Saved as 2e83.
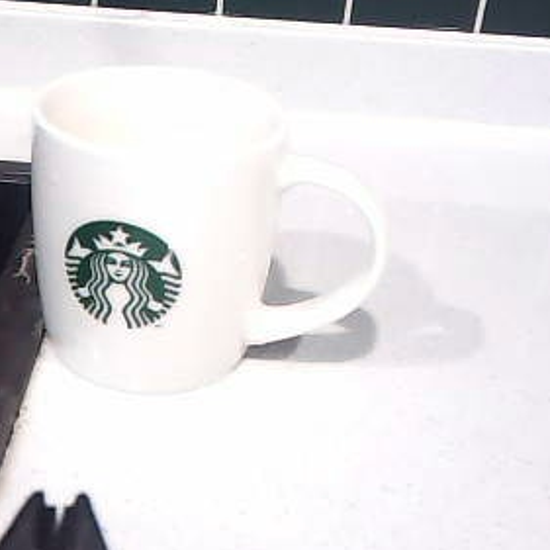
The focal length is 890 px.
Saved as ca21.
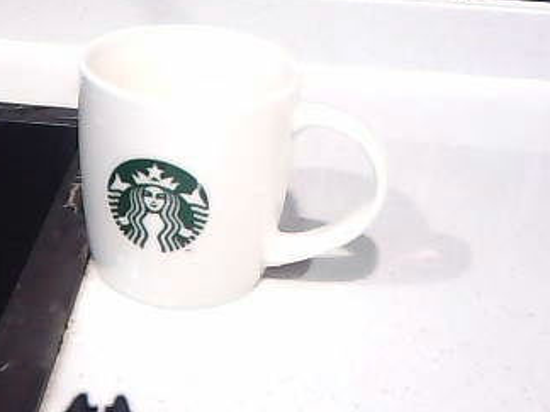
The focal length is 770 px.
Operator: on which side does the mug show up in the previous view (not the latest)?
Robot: left
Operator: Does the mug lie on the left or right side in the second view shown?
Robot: left
